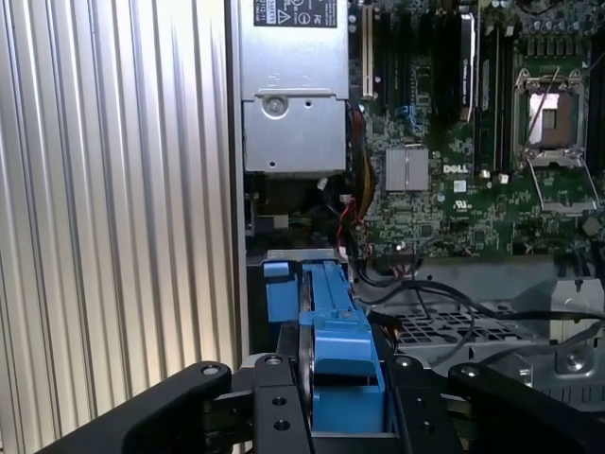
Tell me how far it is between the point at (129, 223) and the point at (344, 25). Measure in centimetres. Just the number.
29
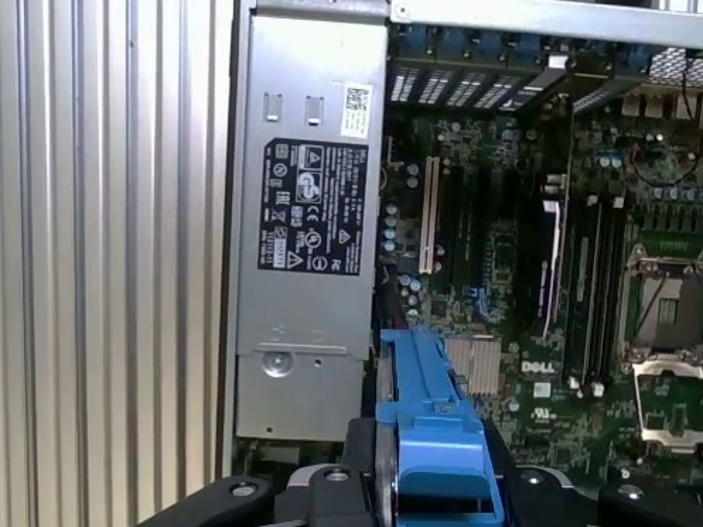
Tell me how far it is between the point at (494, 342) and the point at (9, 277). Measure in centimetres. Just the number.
38
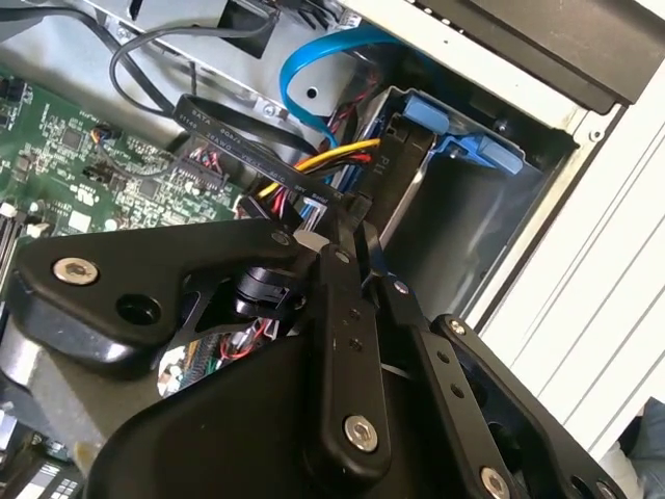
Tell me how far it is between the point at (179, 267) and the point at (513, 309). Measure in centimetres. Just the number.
33
